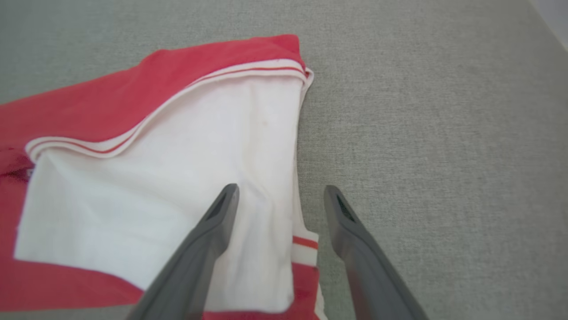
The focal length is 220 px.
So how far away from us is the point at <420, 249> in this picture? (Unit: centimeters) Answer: About 12 cm
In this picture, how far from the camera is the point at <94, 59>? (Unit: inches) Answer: About 7 in
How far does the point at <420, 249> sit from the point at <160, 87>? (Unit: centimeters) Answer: About 19 cm
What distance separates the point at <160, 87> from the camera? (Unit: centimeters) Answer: About 14 cm
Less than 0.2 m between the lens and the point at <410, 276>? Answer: Yes
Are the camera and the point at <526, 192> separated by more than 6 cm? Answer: Yes
